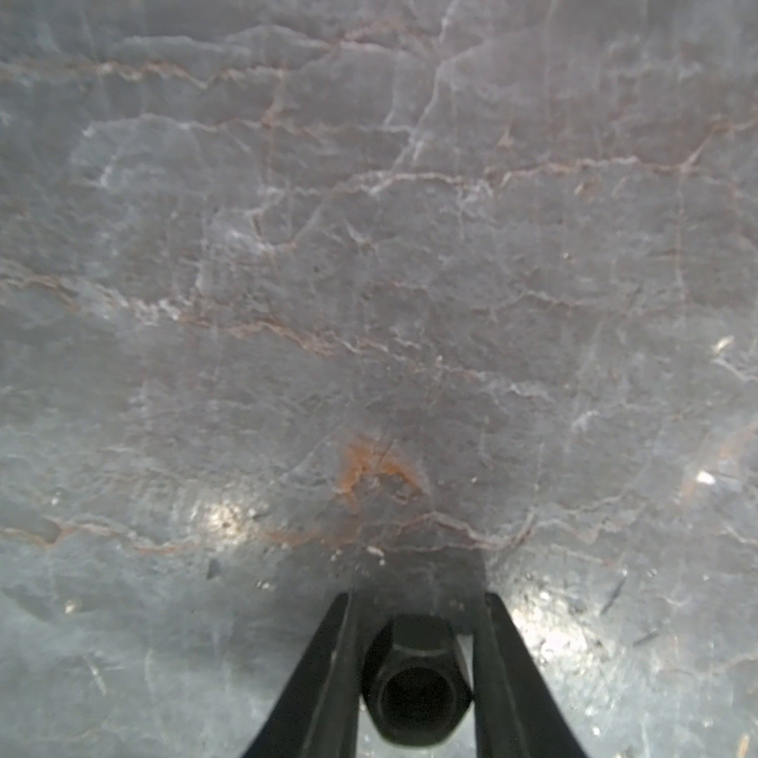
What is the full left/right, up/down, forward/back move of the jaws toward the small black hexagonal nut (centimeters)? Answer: right 0.1; down 0.6; back 0.8
